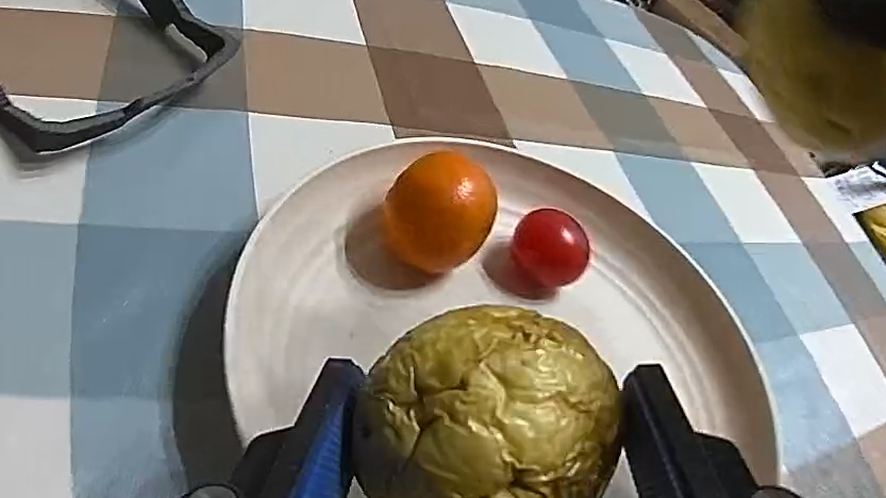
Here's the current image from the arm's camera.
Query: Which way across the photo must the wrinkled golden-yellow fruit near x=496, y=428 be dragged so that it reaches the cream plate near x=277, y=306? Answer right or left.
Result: left
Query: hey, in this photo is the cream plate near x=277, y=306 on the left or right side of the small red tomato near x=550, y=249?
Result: left
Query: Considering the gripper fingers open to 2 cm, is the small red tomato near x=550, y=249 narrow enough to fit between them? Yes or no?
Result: no
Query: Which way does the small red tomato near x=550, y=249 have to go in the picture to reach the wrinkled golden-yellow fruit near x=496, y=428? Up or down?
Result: down
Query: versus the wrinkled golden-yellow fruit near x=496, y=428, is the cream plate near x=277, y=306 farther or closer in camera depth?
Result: farther
